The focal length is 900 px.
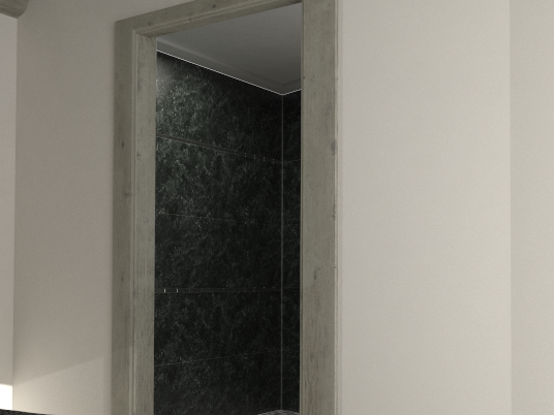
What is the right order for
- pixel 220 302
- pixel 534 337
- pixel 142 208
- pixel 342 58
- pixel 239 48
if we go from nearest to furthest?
1. pixel 534 337
2. pixel 342 58
3. pixel 142 208
4. pixel 239 48
5. pixel 220 302

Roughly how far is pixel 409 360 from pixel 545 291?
640 mm

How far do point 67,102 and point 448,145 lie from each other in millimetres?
2449

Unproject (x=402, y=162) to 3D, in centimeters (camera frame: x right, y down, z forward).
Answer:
(52, -19, 373)

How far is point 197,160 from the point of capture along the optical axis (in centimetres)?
704

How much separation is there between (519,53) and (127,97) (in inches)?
85.8

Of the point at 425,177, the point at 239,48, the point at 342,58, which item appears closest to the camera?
the point at 425,177

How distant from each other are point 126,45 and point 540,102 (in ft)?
7.68

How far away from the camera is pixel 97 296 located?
493 centimetres

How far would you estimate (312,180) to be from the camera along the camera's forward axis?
3.97m

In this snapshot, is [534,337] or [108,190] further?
[108,190]

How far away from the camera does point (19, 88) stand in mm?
5525

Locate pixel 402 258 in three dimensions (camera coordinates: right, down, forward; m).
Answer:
(0.52, 0.21, 3.70)

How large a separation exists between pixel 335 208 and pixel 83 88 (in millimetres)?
1921

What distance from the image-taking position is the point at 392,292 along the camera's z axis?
371 centimetres

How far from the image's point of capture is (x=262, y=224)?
25.5 ft

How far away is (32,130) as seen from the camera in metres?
5.41

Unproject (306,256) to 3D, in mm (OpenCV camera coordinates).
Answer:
(131, 216, 3963)

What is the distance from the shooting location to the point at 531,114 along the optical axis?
11.3 ft

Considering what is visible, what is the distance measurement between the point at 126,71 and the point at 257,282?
3.20 metres

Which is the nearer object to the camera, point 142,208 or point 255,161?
point 142,208

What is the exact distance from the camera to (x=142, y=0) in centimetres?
483

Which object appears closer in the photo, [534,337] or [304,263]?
[534,337]
